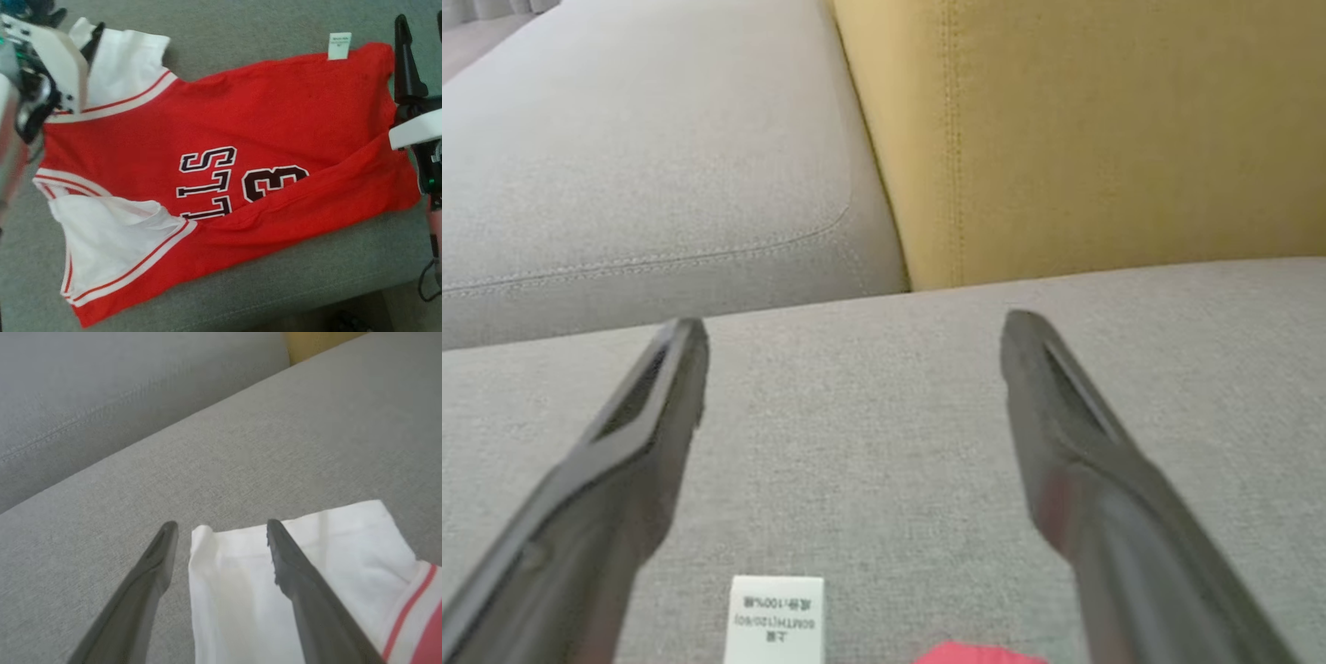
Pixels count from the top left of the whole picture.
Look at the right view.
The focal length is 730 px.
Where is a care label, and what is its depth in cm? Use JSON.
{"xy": [772, 621], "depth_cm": 19.7}
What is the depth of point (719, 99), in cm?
72.1
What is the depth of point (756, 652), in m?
0.191
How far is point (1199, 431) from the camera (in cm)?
26.8
